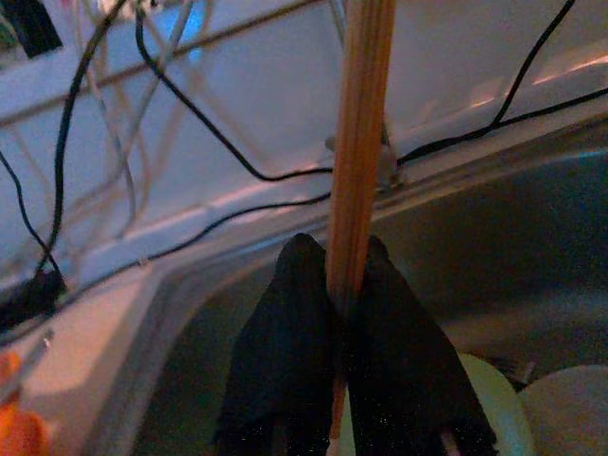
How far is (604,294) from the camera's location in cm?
37.0

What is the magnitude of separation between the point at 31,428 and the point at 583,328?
1.545 ft

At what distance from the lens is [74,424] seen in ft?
0.835

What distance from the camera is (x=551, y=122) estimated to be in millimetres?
401

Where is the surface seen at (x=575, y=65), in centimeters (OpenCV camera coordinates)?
(29.2, -17.2, 40.9)

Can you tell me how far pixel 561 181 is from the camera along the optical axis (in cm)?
34.4

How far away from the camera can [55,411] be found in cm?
27.4

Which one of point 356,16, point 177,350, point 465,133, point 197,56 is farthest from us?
point 465,133

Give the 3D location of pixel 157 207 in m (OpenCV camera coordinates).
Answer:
(-0.166, -0.019, 0.427)

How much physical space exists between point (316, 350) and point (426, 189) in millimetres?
344

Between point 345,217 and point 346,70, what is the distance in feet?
0.085

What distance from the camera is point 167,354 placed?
0.299 meters

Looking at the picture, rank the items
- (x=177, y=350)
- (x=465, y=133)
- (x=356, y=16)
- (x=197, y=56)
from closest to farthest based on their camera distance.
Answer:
(x=356, y=16)
(x=177, y=350)
(x=197, y=56)
(x=465, y=133)

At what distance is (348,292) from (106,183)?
0.395 metres

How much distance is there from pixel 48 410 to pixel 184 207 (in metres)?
0.226

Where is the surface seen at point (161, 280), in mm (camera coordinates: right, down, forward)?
(-150, 60, 400)

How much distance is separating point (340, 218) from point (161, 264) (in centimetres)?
40.1

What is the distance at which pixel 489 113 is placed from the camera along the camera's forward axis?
426 millimetres

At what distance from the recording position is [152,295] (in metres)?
0.382

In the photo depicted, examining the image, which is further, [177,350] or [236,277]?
[236,277]

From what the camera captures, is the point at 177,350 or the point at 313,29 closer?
the point at 177,350

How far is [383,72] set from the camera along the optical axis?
6.6cm
